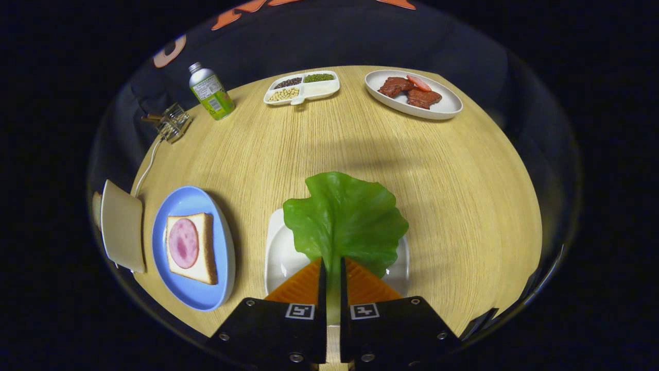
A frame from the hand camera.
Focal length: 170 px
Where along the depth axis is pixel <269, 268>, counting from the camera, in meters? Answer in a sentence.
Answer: The depth is 0.15 m.
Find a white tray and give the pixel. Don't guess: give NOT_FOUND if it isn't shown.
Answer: <280, 250>
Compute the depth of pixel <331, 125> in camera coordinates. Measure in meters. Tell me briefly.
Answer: Close to 0.24 m.
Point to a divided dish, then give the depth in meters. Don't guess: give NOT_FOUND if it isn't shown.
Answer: <302, 86>, 0.28 m
